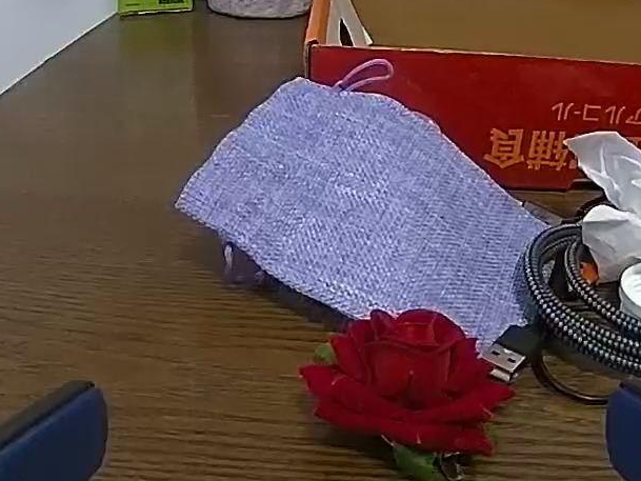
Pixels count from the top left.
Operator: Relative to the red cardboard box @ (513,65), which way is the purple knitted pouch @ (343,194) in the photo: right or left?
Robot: left
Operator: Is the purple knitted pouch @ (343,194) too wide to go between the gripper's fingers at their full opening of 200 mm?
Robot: no
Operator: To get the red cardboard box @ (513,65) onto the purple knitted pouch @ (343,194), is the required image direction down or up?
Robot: down
